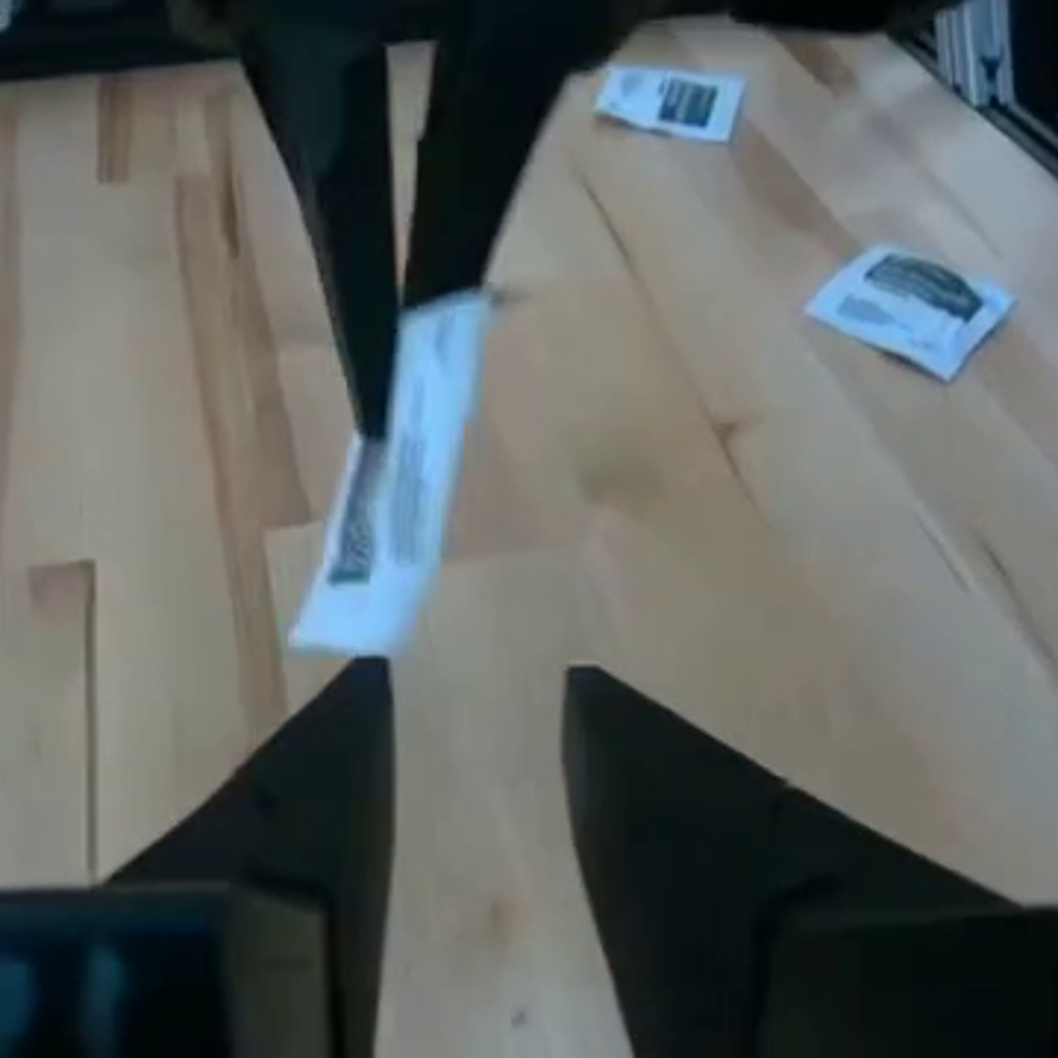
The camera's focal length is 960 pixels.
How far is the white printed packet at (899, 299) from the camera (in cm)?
30.2
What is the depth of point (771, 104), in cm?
39.7
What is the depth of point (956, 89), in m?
0.41
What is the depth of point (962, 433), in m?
0.27
